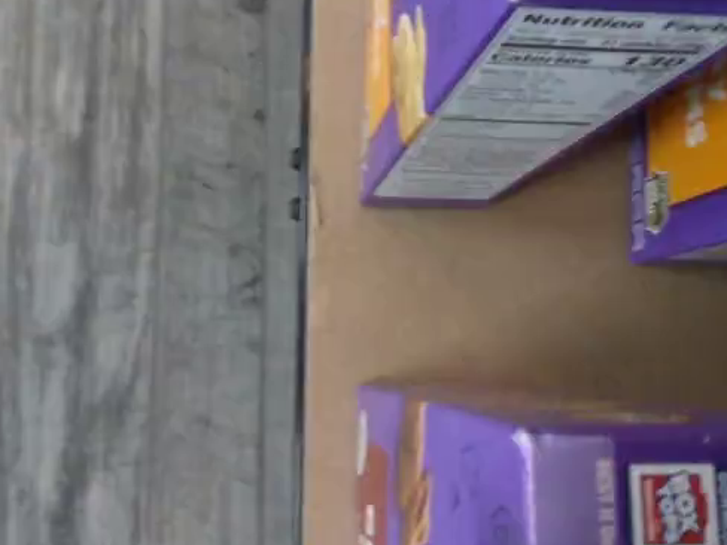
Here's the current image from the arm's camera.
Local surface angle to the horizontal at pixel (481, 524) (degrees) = 87
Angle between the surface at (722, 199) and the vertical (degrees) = 3
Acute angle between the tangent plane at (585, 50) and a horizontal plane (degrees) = 90
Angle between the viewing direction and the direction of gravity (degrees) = 7
